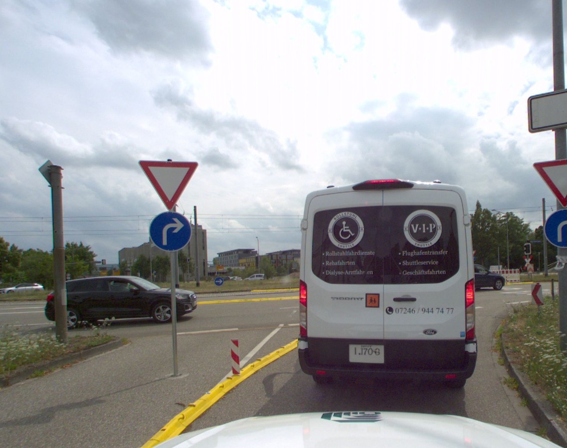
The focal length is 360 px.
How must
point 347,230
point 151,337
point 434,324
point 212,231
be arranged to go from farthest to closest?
point 151,337
point 212,231
point 347,230
point 434,324

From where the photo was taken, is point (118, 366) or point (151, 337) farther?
point (151, 337)

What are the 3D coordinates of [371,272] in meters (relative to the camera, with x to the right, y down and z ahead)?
(0.97, 0.52, 3.81)

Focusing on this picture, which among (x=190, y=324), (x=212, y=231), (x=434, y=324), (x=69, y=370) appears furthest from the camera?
(x=190, y=324)

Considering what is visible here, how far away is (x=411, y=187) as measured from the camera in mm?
3883

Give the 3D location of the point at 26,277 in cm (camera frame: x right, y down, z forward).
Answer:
(-5015, 1126, 8223)

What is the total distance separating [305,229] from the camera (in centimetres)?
423

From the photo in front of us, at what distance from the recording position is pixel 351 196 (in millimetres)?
4107

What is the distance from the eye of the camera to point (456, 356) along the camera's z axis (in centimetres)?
350

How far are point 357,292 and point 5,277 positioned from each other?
92334 millimetres

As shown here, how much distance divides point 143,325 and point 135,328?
0.58m

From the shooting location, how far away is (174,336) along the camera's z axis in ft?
30.4

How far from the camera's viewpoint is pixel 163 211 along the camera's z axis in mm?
6249

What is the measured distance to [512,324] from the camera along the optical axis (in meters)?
7.24

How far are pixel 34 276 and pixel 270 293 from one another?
7794cm

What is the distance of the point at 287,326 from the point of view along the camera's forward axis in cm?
1005

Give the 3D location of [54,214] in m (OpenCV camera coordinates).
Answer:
(-4.62, -0.12, 8.59)

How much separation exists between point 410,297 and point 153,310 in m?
10.0

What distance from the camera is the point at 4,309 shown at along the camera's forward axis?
21.0 meters

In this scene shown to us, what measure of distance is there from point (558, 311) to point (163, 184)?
395 inches

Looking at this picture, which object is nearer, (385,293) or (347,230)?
(385,293)

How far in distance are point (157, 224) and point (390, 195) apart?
3.60 metres

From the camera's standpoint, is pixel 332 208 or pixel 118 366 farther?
pixel 118 366
